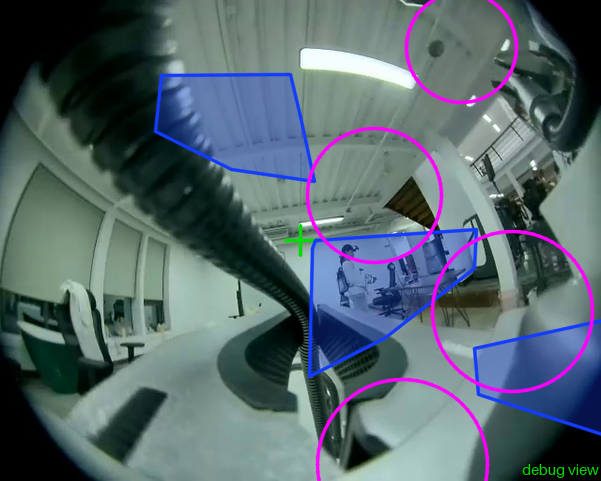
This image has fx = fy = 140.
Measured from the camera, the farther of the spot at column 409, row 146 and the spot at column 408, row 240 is the spot at column 408, row 240.
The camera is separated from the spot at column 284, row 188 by 2.65 m.
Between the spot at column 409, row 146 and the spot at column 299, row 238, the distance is 3.55 m.
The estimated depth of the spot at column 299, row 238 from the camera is 4.35 m.
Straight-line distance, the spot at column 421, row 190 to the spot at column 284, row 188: 2.77 m.
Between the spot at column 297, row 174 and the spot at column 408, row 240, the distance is 5.11 m.
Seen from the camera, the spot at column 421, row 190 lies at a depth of 2.32 m.
